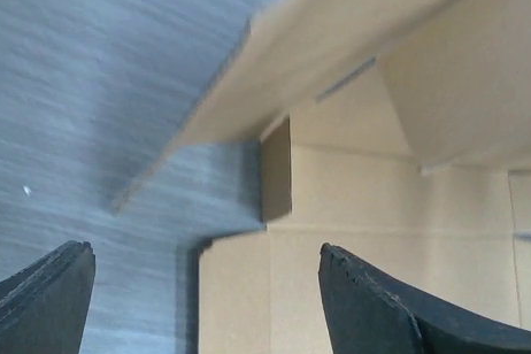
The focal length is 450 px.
Query: Which side of centre would the paper box @ column 415, row 74 appear on in a copy of this photo wrongly mirrored left-to-right once, left or right?
Result: Left.
Query: If this photo were flipped horizontally, which side would the paper box @ column 415, row 74 be on, left or right?
Result: Left.
